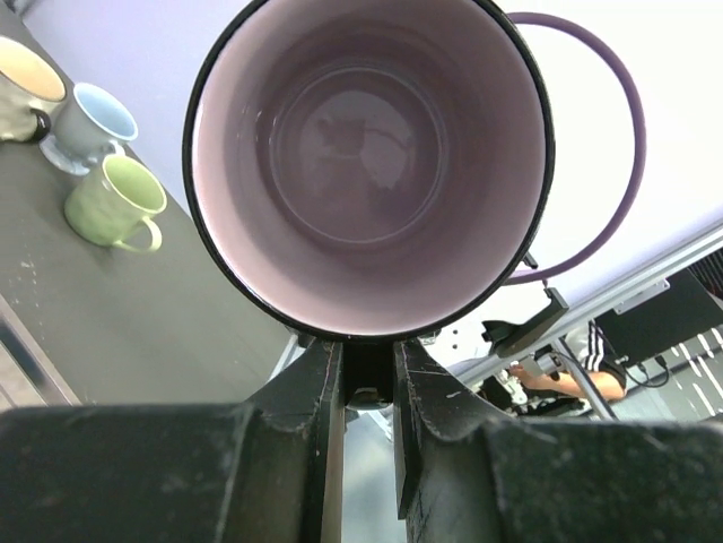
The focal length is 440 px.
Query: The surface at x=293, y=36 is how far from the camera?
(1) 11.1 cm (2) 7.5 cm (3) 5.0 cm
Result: 1
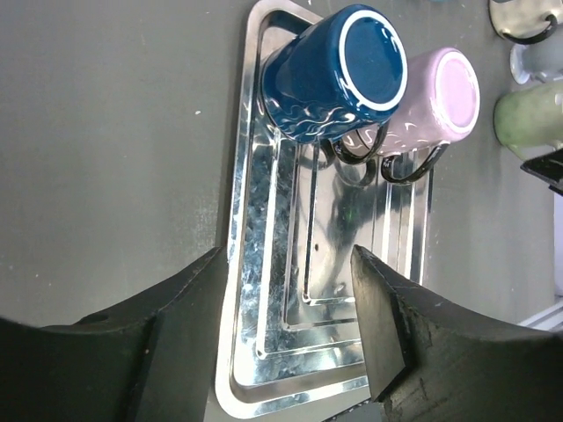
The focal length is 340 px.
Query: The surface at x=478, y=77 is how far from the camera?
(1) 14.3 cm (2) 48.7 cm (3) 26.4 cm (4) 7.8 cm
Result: 2
